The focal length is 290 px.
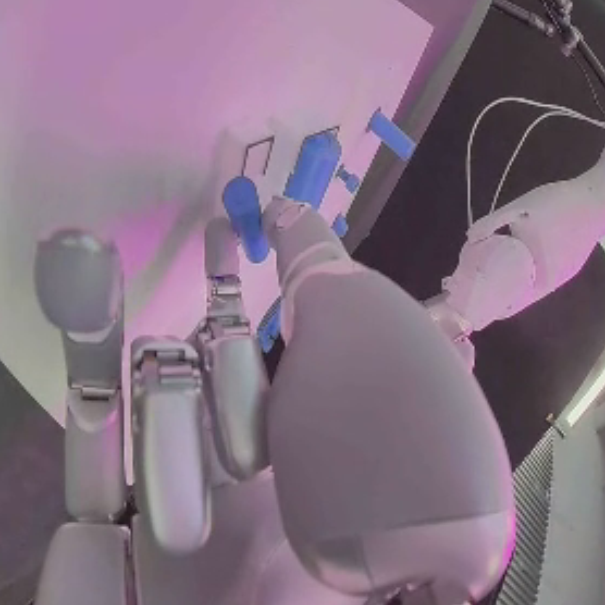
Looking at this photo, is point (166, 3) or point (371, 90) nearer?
point (166, 3)

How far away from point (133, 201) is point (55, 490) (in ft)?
0.65

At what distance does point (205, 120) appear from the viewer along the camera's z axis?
9.9 centimetres

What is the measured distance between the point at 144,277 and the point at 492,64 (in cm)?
77.0

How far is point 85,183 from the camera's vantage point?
0.07 meters

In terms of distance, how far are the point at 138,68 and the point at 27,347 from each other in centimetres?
8.8

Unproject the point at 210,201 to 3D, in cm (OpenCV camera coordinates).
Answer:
(-4.4, -3.9, 13.1)

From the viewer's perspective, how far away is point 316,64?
13.5 centimetres

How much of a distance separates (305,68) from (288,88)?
14 mm

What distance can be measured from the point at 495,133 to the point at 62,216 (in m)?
0.79

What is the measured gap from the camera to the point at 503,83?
51.4 centimetres

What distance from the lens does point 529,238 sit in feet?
1.01

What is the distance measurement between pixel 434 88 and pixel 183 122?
504 millimetres

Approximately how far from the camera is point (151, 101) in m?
0.07

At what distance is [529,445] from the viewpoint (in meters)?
0.92

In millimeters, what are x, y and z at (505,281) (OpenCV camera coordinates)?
(257, -21, 320)

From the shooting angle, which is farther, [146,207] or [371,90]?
[371,90]

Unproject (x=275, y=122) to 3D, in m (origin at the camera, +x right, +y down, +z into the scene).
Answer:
(-0.013, -0.070, 0.133)

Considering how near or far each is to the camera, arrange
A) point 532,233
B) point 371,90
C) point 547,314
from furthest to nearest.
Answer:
1. point 547,314
2. point 532,233
3. point 371,90

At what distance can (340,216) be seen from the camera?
0.34 m

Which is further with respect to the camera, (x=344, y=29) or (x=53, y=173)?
(x=344, y=29)

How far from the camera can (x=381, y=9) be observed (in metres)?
0.15

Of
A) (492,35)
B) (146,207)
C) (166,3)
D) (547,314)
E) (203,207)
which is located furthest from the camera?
(547,314)
